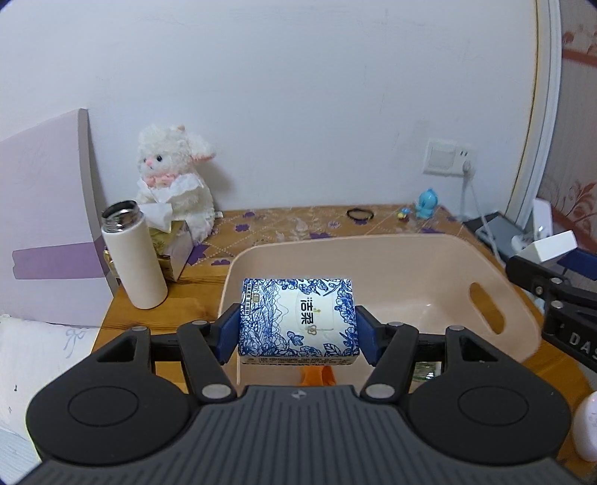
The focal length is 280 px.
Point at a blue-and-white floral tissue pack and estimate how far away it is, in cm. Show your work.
Pixel: (298, 316)
Edges: (299, 278), (299, 365)
Apparent span = 365 − 278 = 87 px
Actual span ≈ 4.4 cm
Depth = focal length × actual span ÷ apparent span = 280 × 4.4 ÷ 87 = 14.2 cm
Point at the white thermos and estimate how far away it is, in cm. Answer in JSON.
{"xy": [134, 253], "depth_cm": 31.1}
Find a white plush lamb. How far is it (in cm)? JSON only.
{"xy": [175, 178], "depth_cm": 44.4}
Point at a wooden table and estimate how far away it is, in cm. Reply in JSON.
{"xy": [156, 316], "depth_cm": 34.9}
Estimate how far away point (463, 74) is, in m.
0.49
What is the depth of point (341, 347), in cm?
12.3
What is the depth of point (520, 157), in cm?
64.1
